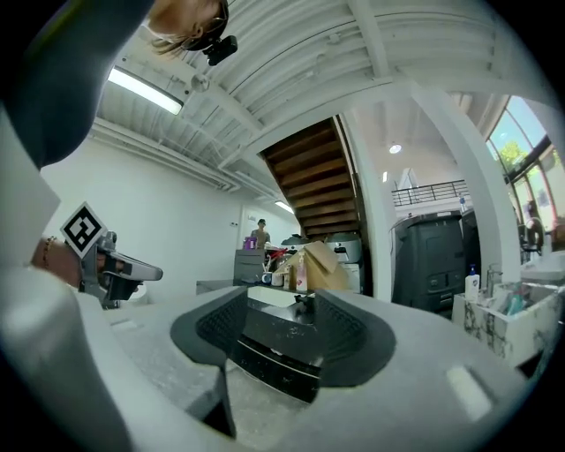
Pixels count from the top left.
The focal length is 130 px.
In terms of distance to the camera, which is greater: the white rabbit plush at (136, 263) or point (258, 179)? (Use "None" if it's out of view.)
None

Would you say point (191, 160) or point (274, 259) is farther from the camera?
Probably point (191, 160).

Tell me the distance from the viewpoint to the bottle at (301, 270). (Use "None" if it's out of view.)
I'd estimate 0.9 m.

